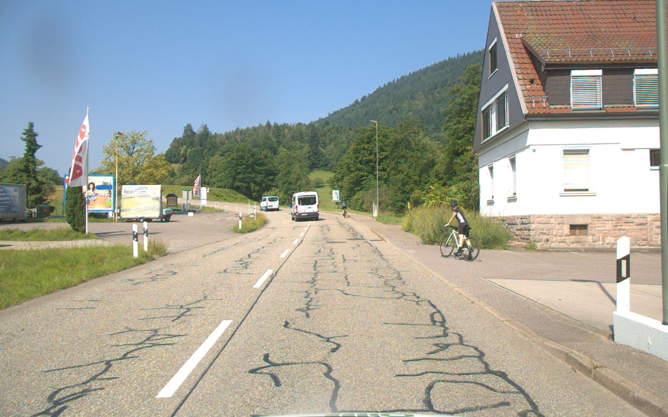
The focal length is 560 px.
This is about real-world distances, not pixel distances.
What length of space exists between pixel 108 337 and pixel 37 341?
793mm

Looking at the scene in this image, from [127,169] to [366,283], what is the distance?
217 ft

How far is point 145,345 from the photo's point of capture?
6177 millimetres

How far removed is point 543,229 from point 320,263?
408 inches

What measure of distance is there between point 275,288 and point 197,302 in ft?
5.28

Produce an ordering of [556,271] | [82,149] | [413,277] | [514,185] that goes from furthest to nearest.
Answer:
[82,149]
[514,185]
[556,271]
[413,277]

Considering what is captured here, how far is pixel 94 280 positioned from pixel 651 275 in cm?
1278

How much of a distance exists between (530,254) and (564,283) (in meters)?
7.24

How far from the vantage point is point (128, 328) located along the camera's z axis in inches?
279

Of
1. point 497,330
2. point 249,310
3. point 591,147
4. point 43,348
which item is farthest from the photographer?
point 591,147

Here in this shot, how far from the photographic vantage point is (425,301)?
8.98 metres

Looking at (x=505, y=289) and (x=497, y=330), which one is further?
(x=505, y=289)

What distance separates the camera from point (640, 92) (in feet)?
70.1

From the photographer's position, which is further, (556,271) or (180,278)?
(556,271)

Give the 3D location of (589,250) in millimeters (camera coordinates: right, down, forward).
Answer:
(8802, 1505, 19771)

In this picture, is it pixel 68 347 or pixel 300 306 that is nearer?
pixel 68 347

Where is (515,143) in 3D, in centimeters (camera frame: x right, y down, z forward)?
(738, -247, 2357)

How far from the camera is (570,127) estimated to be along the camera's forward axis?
21502 mm

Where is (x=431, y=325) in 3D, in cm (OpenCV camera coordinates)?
(119, 147, 721)

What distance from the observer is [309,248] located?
60.9ft

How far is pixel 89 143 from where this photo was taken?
27291 millimetres

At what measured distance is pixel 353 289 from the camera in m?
9.95

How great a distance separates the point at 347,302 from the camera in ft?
28.6
